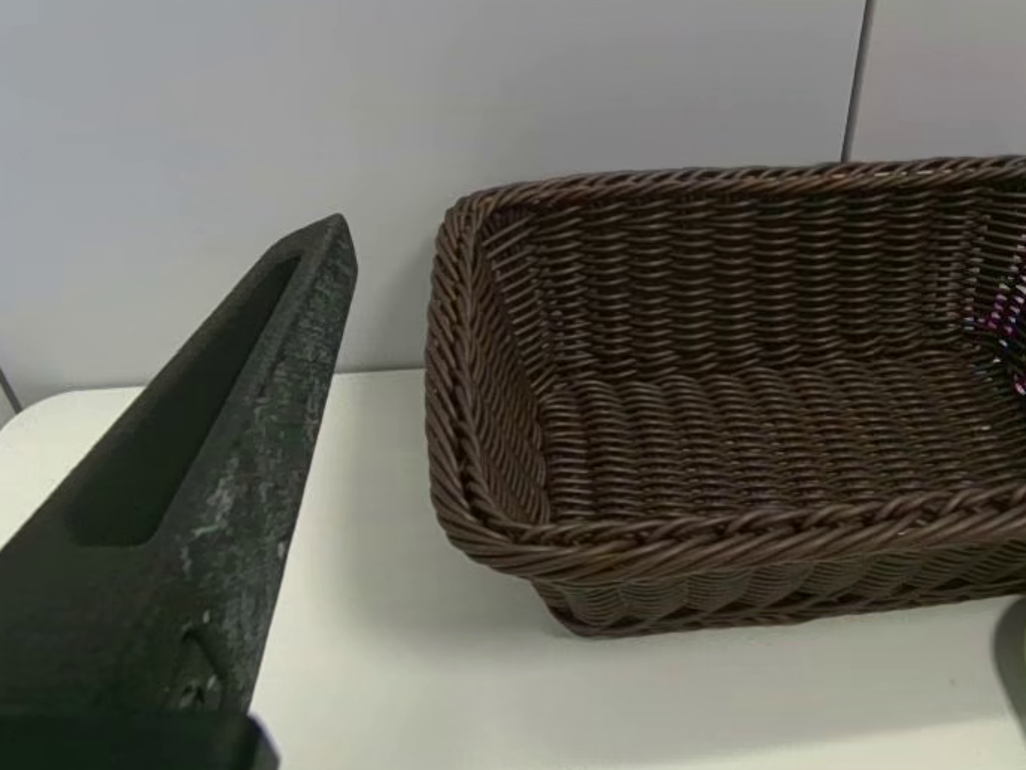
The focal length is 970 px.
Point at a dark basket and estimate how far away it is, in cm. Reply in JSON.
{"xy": [785, 412], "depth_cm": 45.1}
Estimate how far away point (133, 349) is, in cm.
47.3
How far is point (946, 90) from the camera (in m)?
0.431
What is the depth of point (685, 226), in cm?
43.3
